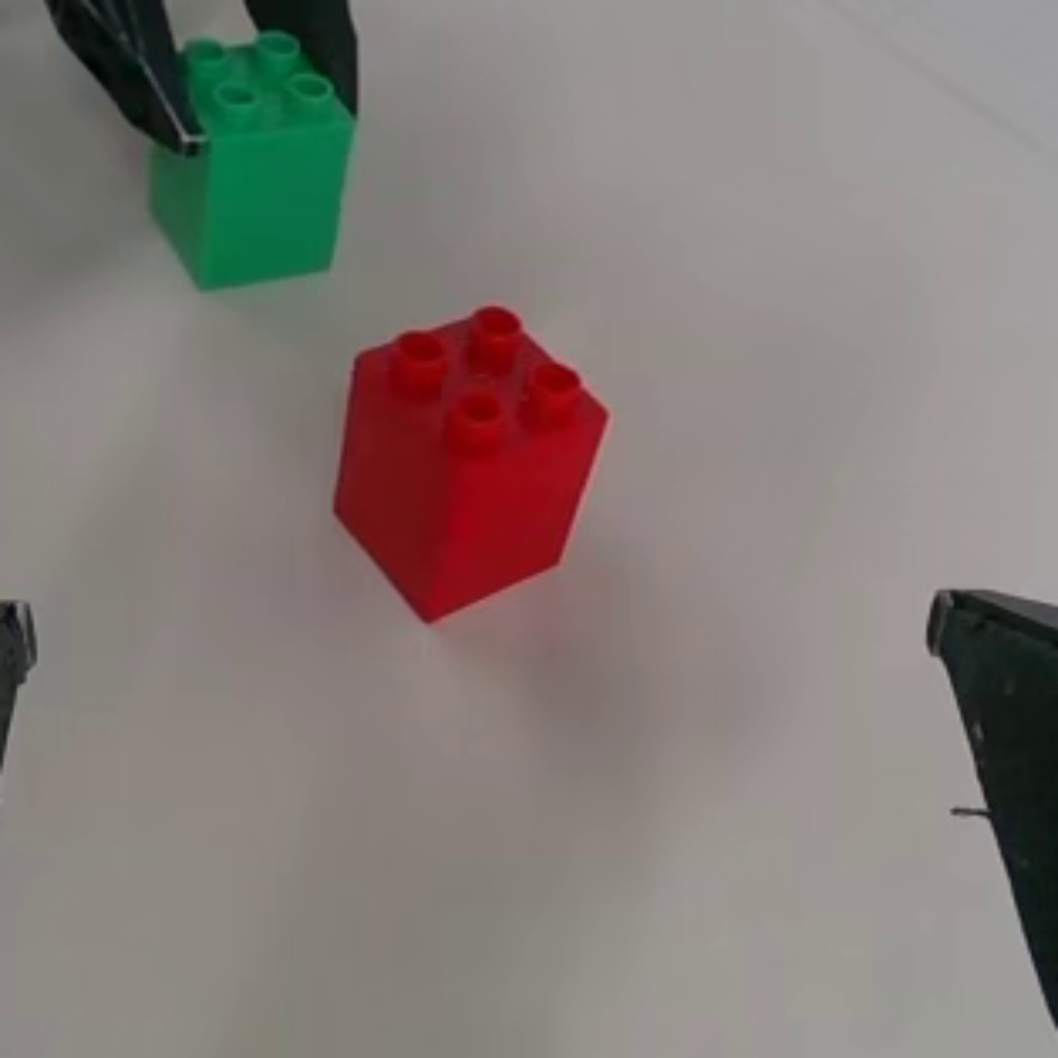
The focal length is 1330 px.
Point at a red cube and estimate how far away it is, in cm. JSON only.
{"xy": [470, 463], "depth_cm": 20.8}
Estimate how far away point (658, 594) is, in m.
0.246
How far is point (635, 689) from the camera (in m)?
0.230
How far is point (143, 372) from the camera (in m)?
0.265
